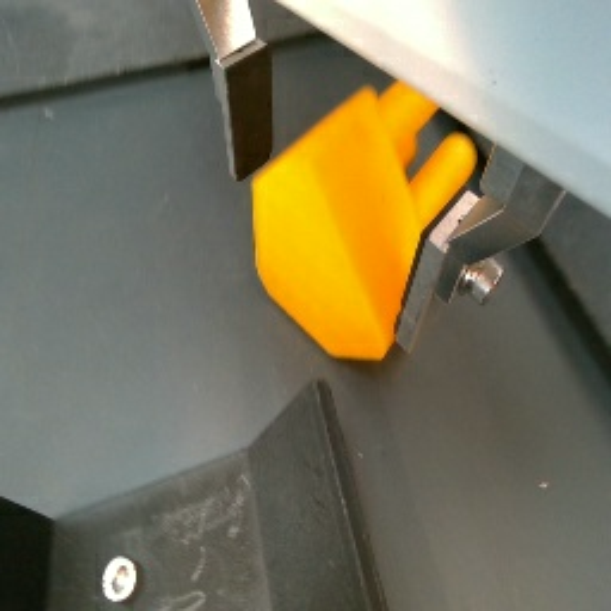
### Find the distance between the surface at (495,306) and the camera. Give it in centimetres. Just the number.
17.2

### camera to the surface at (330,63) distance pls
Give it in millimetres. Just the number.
256

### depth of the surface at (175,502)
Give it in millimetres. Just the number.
132

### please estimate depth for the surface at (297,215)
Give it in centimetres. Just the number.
12.9

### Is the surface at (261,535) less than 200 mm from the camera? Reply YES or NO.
YES.

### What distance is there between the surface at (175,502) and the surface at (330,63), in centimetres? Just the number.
22.7

